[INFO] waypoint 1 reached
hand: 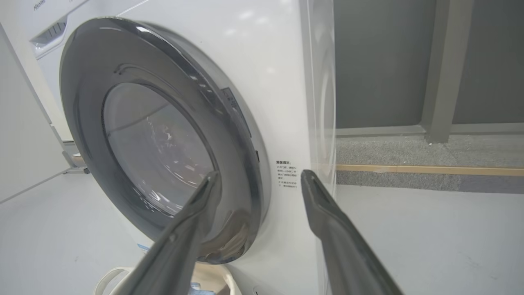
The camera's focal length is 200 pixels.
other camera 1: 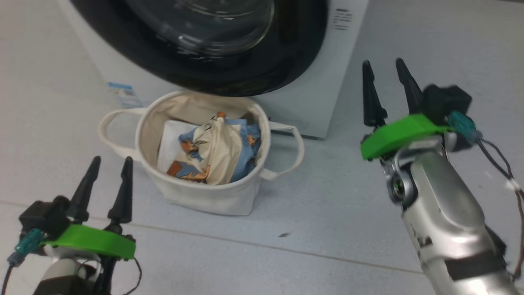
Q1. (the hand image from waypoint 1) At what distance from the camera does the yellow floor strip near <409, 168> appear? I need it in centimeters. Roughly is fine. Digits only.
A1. 84

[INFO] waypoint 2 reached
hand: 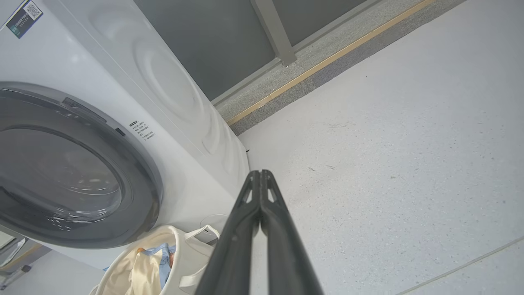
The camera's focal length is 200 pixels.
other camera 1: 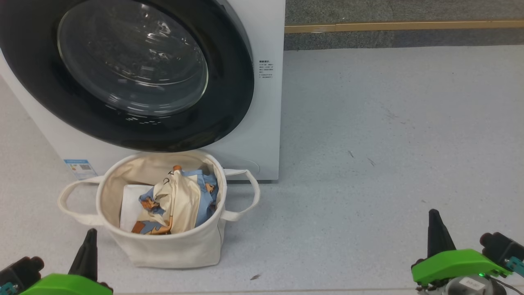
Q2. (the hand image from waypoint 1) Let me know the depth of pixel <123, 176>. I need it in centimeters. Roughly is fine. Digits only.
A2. 51

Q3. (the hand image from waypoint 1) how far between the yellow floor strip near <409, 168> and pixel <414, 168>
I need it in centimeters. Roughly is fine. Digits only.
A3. 2

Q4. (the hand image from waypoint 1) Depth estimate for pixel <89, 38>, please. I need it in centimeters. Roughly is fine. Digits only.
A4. 29

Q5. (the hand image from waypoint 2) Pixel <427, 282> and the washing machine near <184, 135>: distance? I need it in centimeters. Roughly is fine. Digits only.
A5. 60

